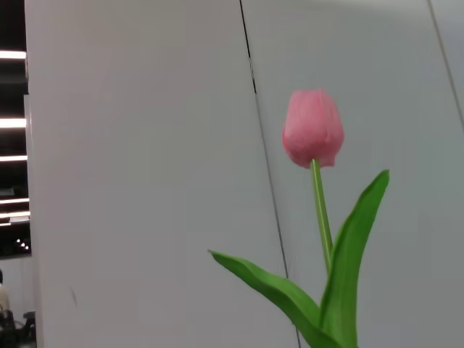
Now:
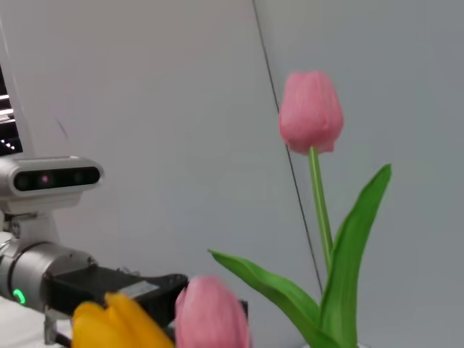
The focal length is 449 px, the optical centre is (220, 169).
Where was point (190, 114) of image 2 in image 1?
[201, 293]
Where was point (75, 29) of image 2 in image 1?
[103, 205]
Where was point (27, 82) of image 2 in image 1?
[49, 252]
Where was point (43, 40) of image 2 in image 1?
[71, 214]
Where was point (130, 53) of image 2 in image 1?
[151, 230]
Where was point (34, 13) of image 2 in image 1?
[68, 189]
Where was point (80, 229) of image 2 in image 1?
out of view
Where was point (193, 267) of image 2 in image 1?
out of view
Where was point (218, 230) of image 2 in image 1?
out of view
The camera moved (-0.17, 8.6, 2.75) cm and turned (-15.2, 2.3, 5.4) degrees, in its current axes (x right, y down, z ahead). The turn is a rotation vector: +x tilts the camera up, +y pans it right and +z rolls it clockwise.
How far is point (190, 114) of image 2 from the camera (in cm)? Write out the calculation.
Match in image 1: (201, 293)
Lens distortion: small
Corrected for the turn = (201, 293) rotated by (15.2, -2.3, -5.4) degrees = (190, 173)
Disparity in y = 173 − 114 = 59 px
Pixels from centre = 173 − 169 = 4 px
Depth = (focal length × move down − pixels from centre × move ahead) / disparity = (449 × 8.6 − 4 × 2.75) / 59 = (3861.4 − 11) / 59 = 3850.4 / 59 = 65.3 cm
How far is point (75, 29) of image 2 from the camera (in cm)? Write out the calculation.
Match in image 1: (103, 205)
Lens distortion: small
Corrected for the turn = (103, 205) rotated by (15.2, -2.3, -5.4) degrees = (80, 97)
Disparity in y = 97 − 29 = 68 px
Pixels from centre = 97 − 169 = -72 px
Depth = (focal length × move down − pixels from centre × move ahead) / disparity = (449 × 8.6 − (-72) × 2.75) / 68 = (3861.4 − (-198)) / 68 = 4059.4 / 68 = 59.7 cm
